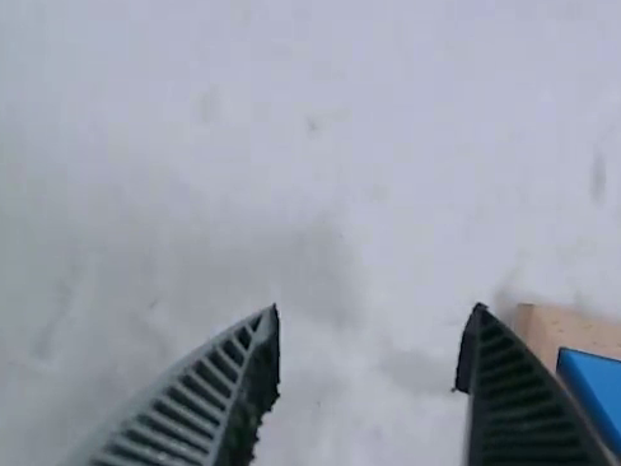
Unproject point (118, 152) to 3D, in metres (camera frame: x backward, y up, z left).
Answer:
(-0.153, 0.021, 0.051)

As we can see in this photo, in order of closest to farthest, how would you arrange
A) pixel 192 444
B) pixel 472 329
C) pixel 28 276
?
1. pixel 192 444
2. pixel 472 329
3. pixel 28 276

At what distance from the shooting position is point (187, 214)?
15.3cm

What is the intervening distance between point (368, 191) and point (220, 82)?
0.167ft

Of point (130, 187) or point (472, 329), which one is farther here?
point (130, 187)

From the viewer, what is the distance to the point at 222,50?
0.16 metres

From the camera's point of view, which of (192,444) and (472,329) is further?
(472,329)

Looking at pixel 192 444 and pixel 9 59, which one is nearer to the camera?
pixel 192 444

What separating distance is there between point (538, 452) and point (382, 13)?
0.13m

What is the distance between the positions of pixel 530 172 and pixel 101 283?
12.3 centimetres

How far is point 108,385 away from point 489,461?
0.10m

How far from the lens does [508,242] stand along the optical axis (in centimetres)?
16.4

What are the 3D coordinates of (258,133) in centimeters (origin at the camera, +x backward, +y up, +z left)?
(-15.8, 2.8, 1.4)

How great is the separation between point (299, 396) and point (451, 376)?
4.1 centimetres

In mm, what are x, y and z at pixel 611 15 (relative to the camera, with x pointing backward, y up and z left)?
(-178, 67, -93)

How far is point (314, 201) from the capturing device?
15.8 centimetres

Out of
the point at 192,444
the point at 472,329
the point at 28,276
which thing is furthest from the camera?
the point at 28,276

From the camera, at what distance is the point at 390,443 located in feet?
0.50

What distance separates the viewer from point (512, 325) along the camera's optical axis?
0.16 m

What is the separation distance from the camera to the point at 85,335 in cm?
14.5

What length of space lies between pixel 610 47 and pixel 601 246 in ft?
0.20

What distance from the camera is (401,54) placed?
6.58 inches

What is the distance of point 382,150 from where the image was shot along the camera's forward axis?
0.16 meters
